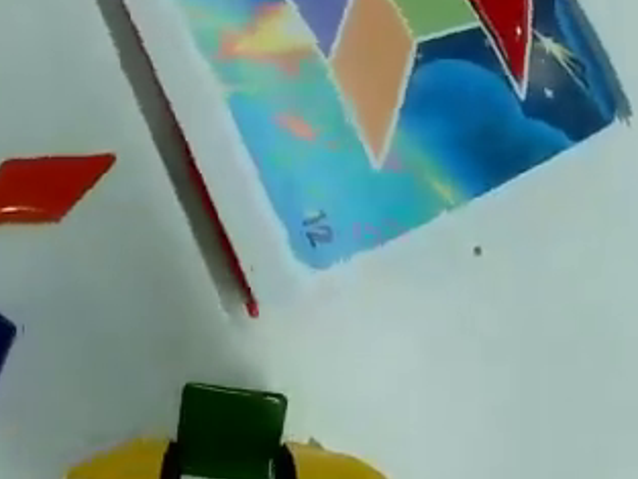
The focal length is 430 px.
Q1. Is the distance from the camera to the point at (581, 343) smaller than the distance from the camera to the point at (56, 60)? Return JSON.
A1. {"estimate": false}

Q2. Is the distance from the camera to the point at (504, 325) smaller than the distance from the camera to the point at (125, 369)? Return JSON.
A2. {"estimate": false}

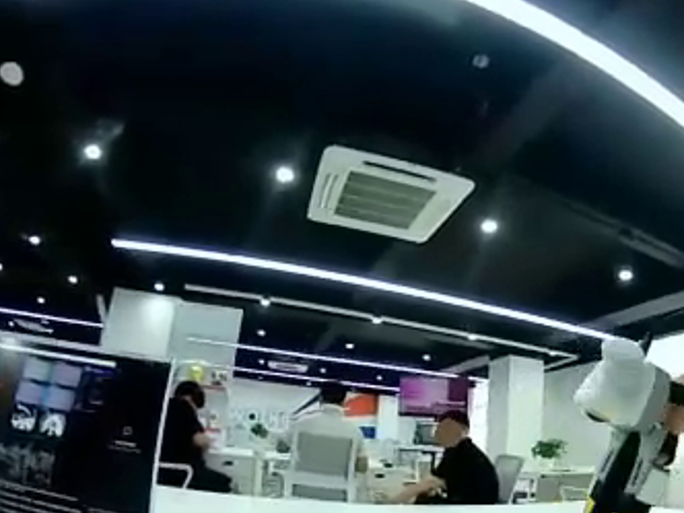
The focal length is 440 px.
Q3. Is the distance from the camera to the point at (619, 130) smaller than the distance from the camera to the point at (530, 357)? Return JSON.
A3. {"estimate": true}

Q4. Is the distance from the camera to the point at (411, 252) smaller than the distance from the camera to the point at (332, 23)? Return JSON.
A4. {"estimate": false}

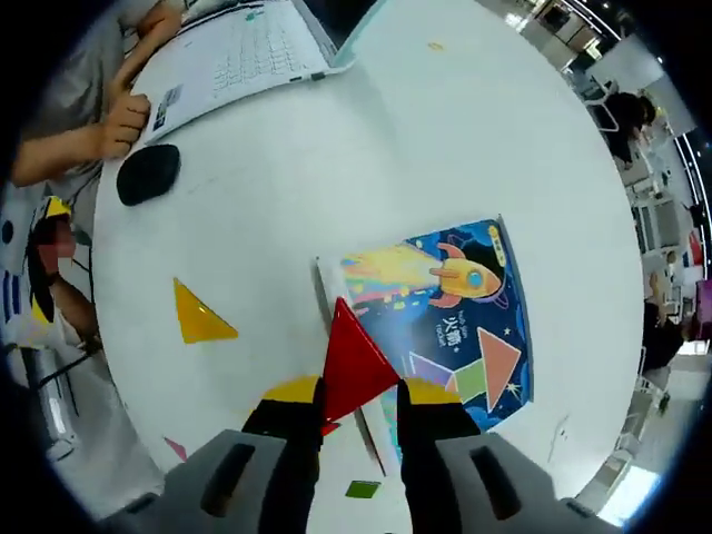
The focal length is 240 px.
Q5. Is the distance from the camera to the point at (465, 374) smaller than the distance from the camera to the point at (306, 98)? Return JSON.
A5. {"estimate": true}

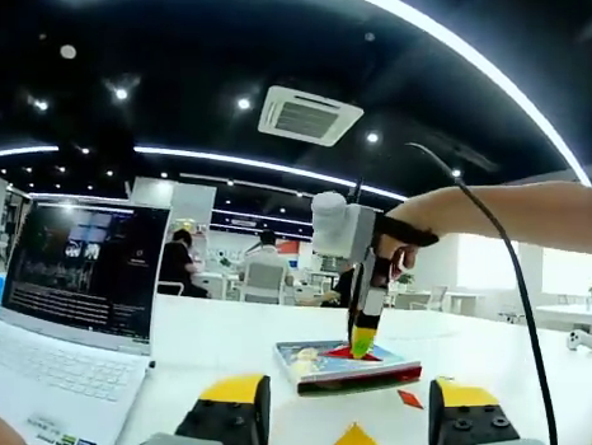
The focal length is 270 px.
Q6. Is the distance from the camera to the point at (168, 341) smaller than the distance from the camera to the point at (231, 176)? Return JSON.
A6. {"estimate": true}

